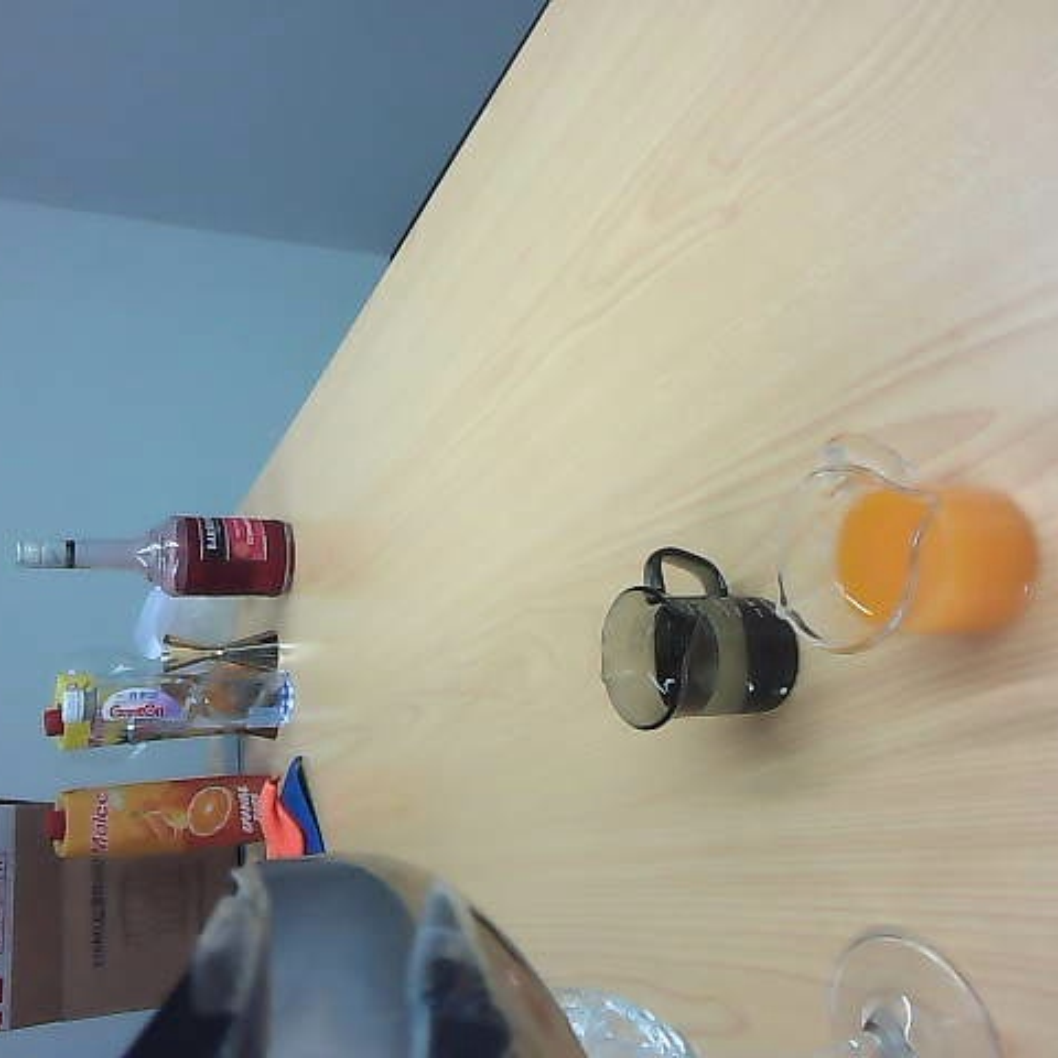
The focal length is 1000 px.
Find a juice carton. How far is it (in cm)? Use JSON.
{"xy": [153, 818], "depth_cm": 115.0}
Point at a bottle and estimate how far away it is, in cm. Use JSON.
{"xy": [195, 556], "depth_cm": 110.4}
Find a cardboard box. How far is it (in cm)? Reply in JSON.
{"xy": [7, 946], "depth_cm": 117.3}
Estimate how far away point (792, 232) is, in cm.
42.8
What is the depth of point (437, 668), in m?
0.763
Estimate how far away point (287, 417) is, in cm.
265.2
